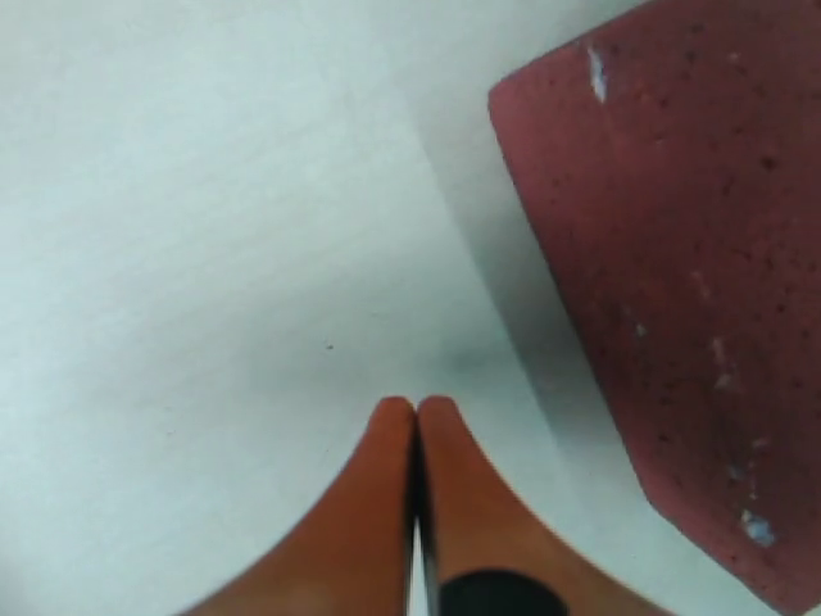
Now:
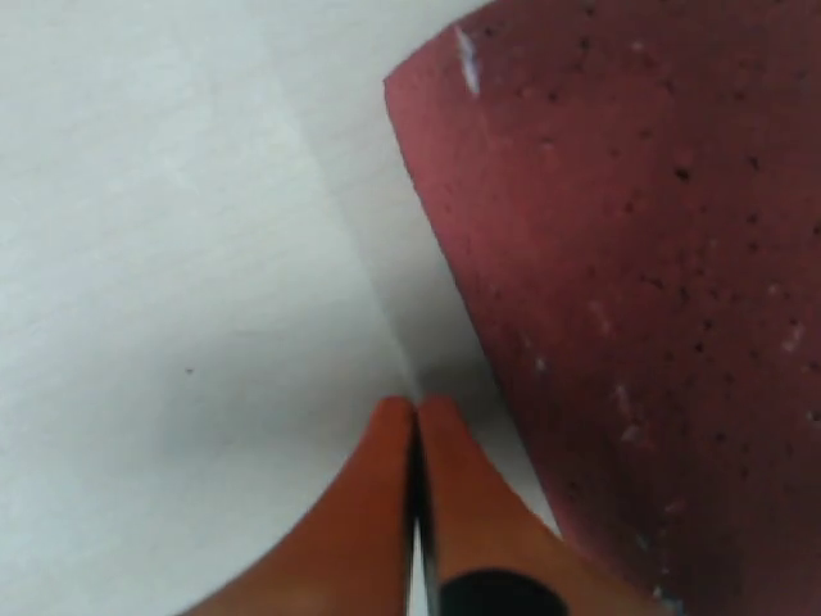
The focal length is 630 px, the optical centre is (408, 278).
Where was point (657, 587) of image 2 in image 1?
[745, 511]
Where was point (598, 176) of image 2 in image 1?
[700, 166]
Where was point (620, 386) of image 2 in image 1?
[716, 341]
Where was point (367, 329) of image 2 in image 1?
[471, 306]
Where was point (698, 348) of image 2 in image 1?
[780, 309]
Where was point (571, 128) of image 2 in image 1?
[679, 127]
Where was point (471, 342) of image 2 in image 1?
[559, 318]
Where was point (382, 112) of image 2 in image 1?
[485, 118]
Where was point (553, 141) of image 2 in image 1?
[664, 138]
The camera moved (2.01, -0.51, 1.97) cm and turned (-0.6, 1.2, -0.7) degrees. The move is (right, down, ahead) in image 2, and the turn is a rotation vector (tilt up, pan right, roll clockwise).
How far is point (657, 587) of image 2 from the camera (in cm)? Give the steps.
Match in image 1: (745, 511)
Lens distortion: small
With the camera's turn undone = (745, 511) rotated by (0.6, -1.2, 0.7) degrees = (724, 505)
Shift in y = 505 - 587 = -82 px
Pixels from centre = 505 - 278 = 227 px
Depth = (focal length × move down - pixels from centre × move ahead) / shift = (630 × (-0.51) - 227 × 1.97) / (-82) = (-321.3 - 447.19) / (-82) = -768.49 / (-82) = 9.4 cm
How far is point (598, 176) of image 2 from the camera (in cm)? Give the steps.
Match in image 1: (700, 166)
Lens distortion: small
With the camera's turn undone = (700, 166) rotated by (0.6, -1.2, 0.7) degrees = (686, 164)
Shift in x = 686 - 598 = 88 px
Pixels from centre = 686 - 408 = 278 px
Depth = (focal length × move right - pixels from centre × move ahead) / shift = (630 × 2.01 - 278 × 1.97) / 88 = (1266.3 - 547.66) / 88 = 718.64 / 88 = 8.2 cm
